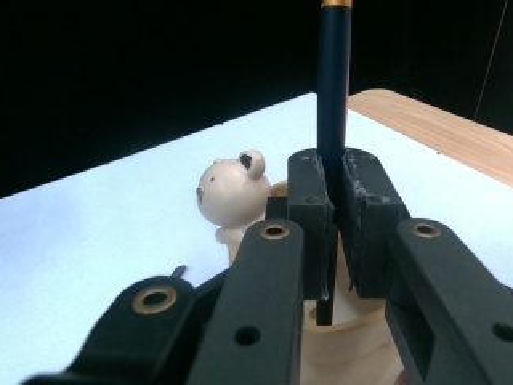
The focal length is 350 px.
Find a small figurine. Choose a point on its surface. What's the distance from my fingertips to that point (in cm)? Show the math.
Where the fingertips would meet: at (337, 212), depth ≈ 11.2 cm
Small figurine: at (234, 188), depth ≈ 11.5 cm
Forward = object depth - fingertip depth = 11.5 - 11.2 = 0.3 cm
Right of the fingertips ≈ -3.4 cm
Down from the fingertips ≈ -0.8 cm
Straight-line distance = √(forward² + right² + down²) = √(0.3² + (-3.4)² + (-0.8)²) = 3.5 cm
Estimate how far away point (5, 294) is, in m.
0.22
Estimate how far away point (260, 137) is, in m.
0.35
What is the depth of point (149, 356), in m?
0.05
